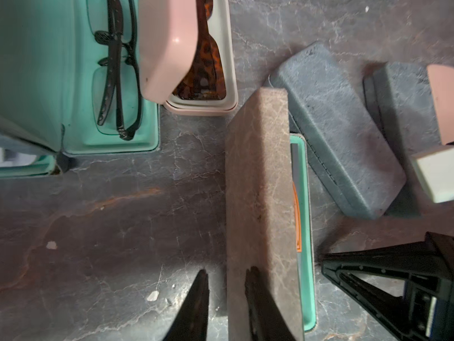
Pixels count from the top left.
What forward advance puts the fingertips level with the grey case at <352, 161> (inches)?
approximately 3.9 in
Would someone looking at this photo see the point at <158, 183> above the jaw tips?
yes
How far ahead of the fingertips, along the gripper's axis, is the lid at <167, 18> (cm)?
approximately 5.6 cm
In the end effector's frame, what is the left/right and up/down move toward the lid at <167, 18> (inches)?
left 1.2 in and up 4.3 in
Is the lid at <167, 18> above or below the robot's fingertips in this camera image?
above
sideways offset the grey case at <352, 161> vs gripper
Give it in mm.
right 116 mm
